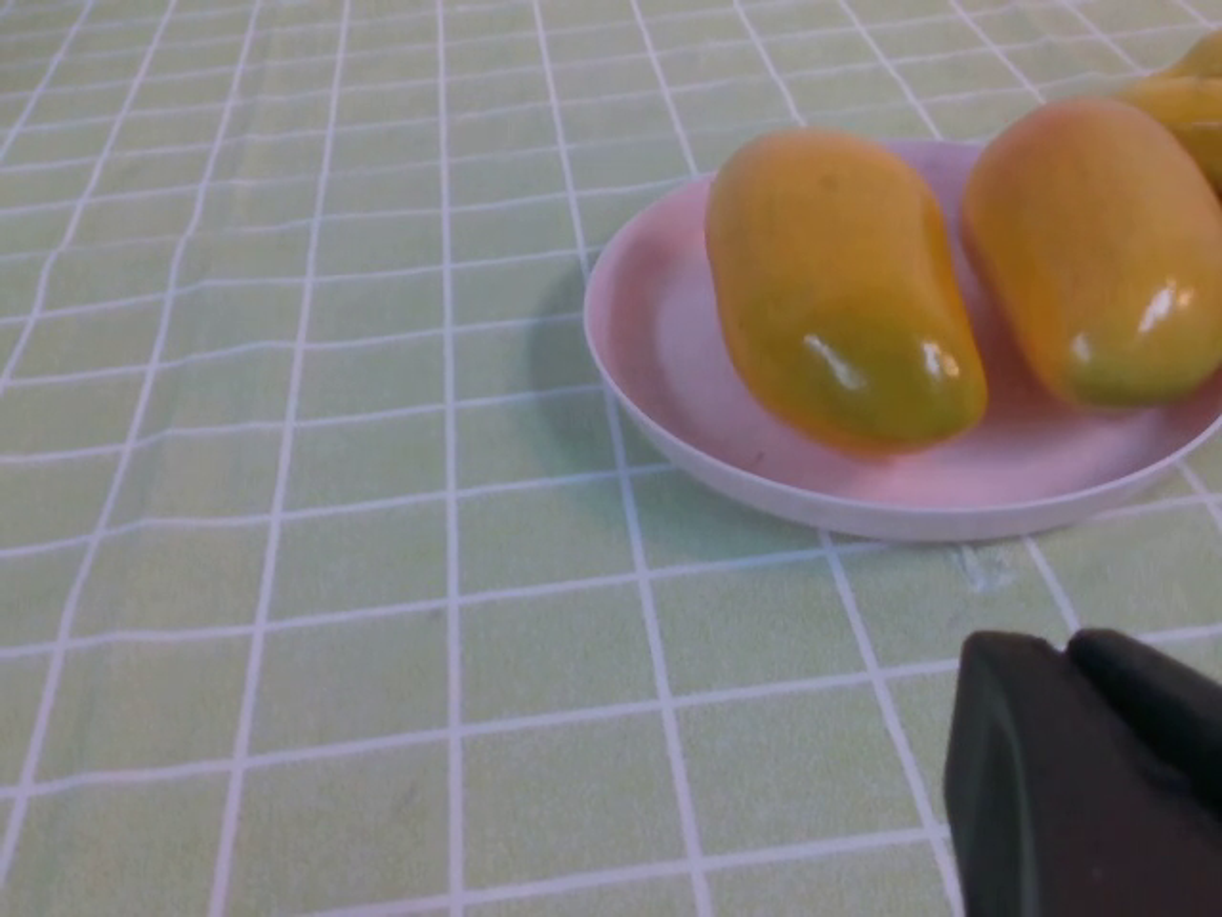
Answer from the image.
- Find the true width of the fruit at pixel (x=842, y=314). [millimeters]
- 61 millimeters
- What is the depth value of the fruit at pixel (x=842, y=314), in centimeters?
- 28.2 centimeters
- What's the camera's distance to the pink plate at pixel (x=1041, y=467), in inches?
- 12.1 inches
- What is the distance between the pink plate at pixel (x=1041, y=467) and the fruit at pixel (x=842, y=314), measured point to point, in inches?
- 2.9 inches
